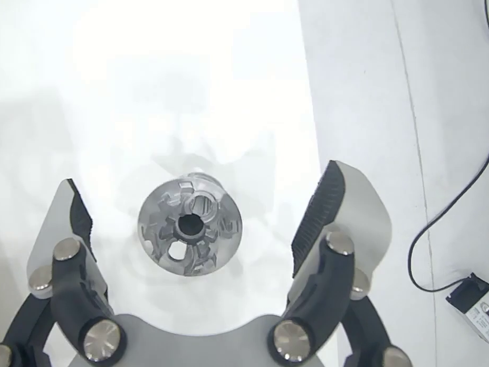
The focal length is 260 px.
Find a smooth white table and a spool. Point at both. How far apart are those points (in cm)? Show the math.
Smooth white table: at (36, 36), depth: about 17.7 cm
Spool: at (189, 228), depth: about 13.8 cm
Offset in the image plane: about 16.8 cm
Depth offset = 17.7 - 13.8 = 3.9 cm
Straight-line distance = sqrt(offset in the image plane^2 + depth offset^2) = sqrt(16.8^2 + 3.9^2) = 17.2 cm
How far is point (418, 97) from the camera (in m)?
0.776
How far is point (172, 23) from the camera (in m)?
0.172
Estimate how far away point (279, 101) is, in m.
0.176
